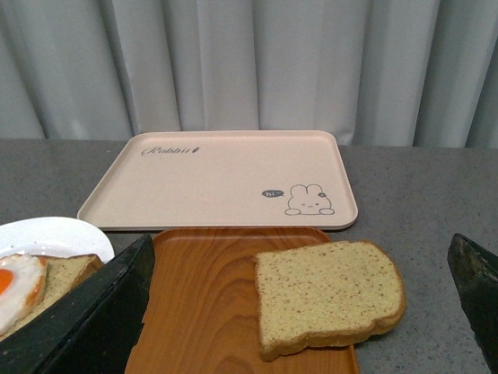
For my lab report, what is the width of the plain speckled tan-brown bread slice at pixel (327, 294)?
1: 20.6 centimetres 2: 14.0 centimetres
2
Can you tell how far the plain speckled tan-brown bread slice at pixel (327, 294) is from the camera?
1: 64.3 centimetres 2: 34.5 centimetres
2
